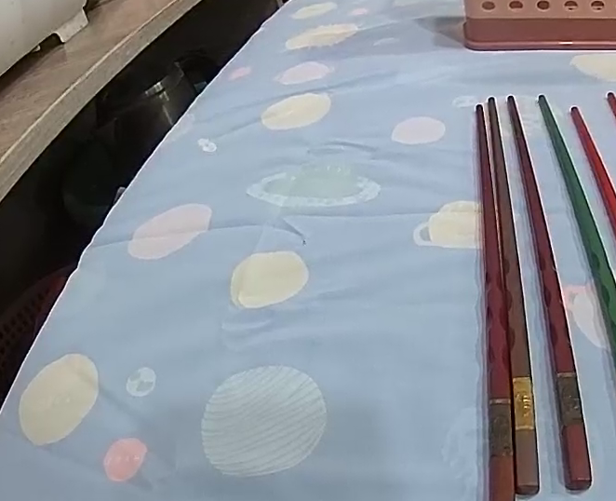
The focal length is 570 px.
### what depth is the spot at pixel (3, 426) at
23.9 centimetres.

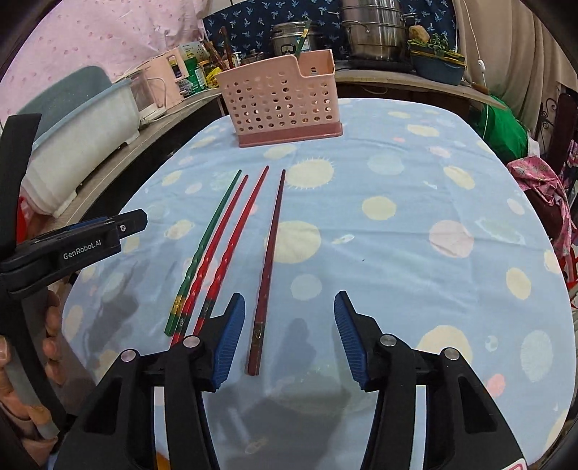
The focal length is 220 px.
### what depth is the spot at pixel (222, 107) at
74.3 centimetres.

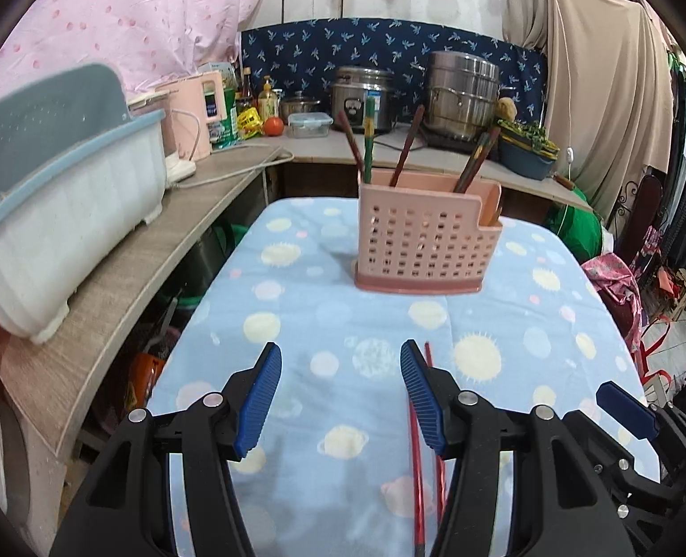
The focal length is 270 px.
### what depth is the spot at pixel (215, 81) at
52.9 centimetres.

